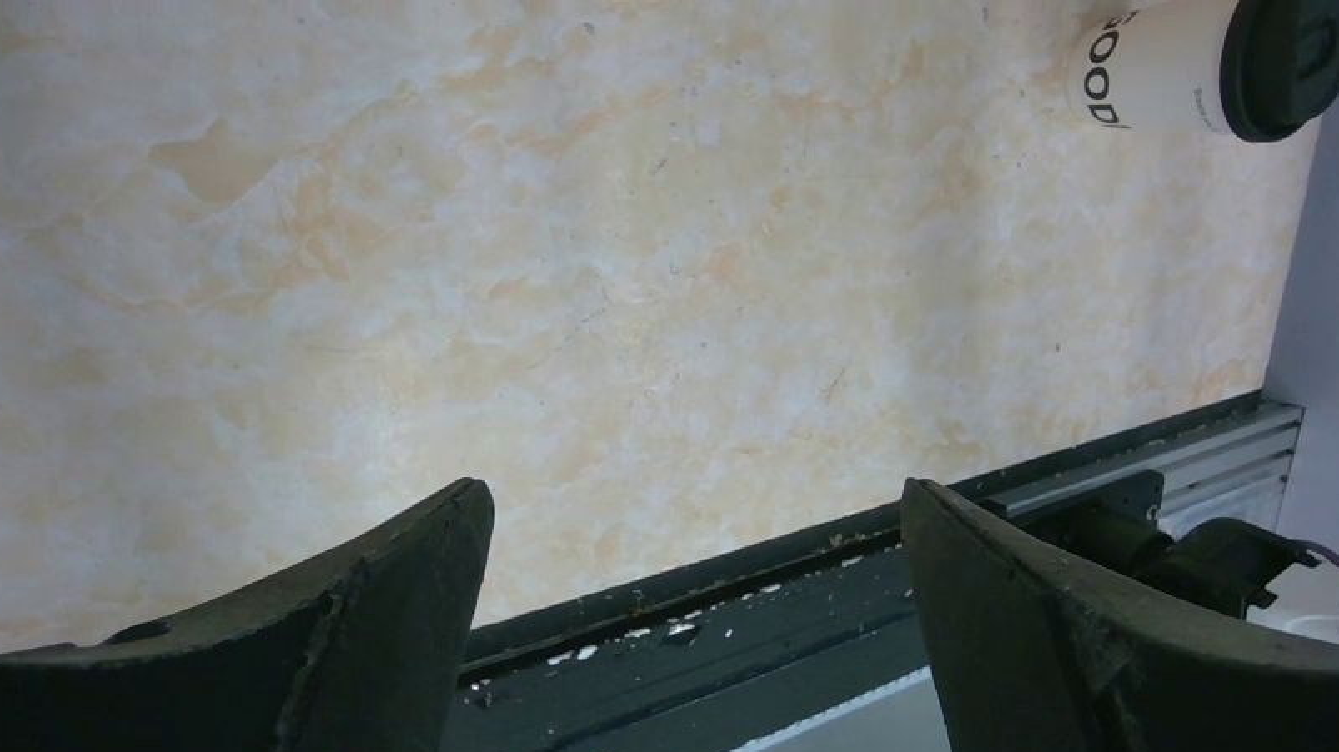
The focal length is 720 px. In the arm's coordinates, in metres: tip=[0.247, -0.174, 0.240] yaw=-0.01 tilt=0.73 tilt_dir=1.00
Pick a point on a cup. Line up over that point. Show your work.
Cup: at (1194, 65)
Spot straight below the gripper: (490, 328)
Error right in the picture: about 0.354 m
Error up in the picture: about 0.132 m
Picture right, in the arm's axes = (cos(yaw), sin(yaw)) = (cos(-0.01), sin(-0.01)) = (1.000, -0.010)
Picture up, in the arm's axes = (-sin(yaw), cos(yaw)) = (0.010, 1.000)
Move = error right * picture right + error up * picture up = 0.354 * (1.000, -0.010) + 0.132 * (0.010, 1.000) = (0.355, 0.128) m
Target = tip + move = (0.247, -0.174) + (0.355, 0.128) = (0.602, -0.046) m
Length of the move = sqrt(0.355^2 + 0.128^2) = 0.377 m
Lined up before the move (within 0.02 m)? 0.377 >= 0.02, so no
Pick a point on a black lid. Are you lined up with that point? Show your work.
Black lid: at (1293, 37)
Spot straight below the gripper: (490, 328)
Error right in the picture: about 0.371 m
Error up in the picture: about 0.141 m
Picture right, in the arm's axes = (cos(yaw), sin(yaw)) = (cos(-0.01), sin(-0.01)) = (1.000, -0.010)
Picture up, in the arm's axes = (-sin(yaw), cos(yaw)) = (0.010, 1.000)
Move = error right * picture right + error up * picture up = 0.371 * (1.000, -0.010) + 0.141 * (0.010, 1.000) = (0.372, 0.137) m
Target = tip + move = (0.247, -0.174) + (0.372, 0.137) = (0.619, -0.037) m
Length of the move = sqrt(0.372^2 + 0.137^2) = 0.396 m
Lined up (within 0.02 m)? 0.396 >= 0.02, so no
